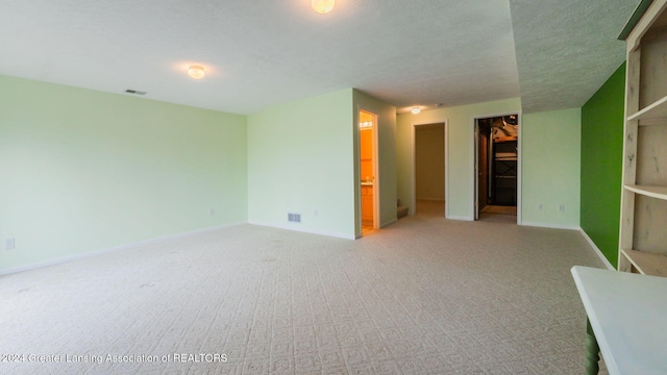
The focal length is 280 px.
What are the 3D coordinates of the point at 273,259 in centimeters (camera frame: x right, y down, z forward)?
(-77, 93, 353)

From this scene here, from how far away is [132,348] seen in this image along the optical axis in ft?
5.88

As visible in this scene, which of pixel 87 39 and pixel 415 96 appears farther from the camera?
pixel 415 96

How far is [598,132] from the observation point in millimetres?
3531

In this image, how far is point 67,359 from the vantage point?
1688mm

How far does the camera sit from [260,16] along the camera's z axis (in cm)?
216

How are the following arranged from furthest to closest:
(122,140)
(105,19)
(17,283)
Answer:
(122,140), (17,283), (105,19)

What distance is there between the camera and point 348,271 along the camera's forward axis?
10.0 ft

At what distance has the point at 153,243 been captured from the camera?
4.48 meters

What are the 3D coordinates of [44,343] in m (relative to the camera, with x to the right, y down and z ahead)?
(-1.95, 1.05, 1.86)

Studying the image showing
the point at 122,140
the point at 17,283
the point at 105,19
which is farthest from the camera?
the point at 122,140

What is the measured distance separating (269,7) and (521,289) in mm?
3179

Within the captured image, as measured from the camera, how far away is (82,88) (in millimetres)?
3781

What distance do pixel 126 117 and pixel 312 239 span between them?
3.41 m

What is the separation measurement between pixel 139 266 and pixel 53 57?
240 centimetres

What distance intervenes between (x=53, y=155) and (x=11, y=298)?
6.12 ft

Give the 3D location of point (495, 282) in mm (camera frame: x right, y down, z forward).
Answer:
(1560, 918, 2658)

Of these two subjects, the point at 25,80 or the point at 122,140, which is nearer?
the point at 25,80

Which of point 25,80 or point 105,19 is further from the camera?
point 25,80

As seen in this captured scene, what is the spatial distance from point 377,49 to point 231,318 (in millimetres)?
2808

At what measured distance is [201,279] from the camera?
9.56 ft

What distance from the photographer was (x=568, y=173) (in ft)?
15.7

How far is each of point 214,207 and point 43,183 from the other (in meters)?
2.40
